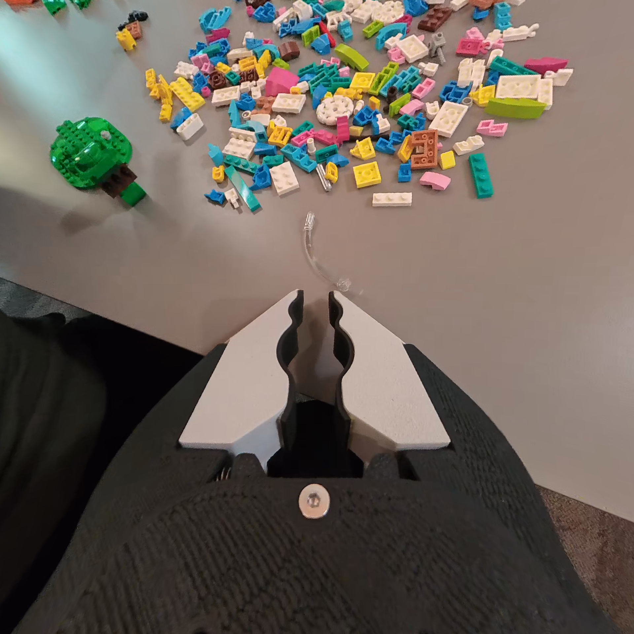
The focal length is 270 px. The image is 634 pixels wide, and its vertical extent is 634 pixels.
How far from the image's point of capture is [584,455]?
0.12 m

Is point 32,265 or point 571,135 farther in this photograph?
point 32,265

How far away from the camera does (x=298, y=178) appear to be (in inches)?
7.61

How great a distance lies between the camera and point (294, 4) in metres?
0.24

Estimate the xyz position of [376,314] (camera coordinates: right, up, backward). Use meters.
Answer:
(0.034, 0.001, -0.151)

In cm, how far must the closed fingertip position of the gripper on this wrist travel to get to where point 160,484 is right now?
11.3

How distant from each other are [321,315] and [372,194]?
0.09m

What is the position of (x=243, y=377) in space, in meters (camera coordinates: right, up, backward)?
(-0.023, -0.019, -0.082)

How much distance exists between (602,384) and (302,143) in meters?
0.23

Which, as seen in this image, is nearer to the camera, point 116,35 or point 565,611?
point 565,611

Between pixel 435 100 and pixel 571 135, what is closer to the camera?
pixel 571 135

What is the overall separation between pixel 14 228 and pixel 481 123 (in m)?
0.38

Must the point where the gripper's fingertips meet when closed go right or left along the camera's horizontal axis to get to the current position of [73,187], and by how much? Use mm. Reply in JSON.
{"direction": "left", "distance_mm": 214}

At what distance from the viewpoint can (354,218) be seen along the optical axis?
17.4 centimetres

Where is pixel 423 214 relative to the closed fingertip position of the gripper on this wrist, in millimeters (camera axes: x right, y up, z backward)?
(67, 50, -13)

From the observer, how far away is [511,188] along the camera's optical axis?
0.530 ft

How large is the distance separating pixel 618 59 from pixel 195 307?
325 mm

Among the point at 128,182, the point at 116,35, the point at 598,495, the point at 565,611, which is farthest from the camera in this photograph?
the point at 116,35

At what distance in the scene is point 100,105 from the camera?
268 mm

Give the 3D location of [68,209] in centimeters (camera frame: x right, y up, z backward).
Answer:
(-21.0, 9.1, -22.5)

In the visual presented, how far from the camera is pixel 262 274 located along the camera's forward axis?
0.567 feet

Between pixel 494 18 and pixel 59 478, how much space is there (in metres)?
0.50

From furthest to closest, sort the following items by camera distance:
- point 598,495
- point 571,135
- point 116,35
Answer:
point 116,35 → point 571,135 → point 598,495

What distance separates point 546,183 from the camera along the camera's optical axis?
158 mm

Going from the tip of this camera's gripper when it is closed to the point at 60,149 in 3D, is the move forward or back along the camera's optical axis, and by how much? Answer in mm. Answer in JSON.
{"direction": "forward", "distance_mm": 83}

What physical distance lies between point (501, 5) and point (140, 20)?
14.86 inches

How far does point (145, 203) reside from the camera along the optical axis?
0.21m
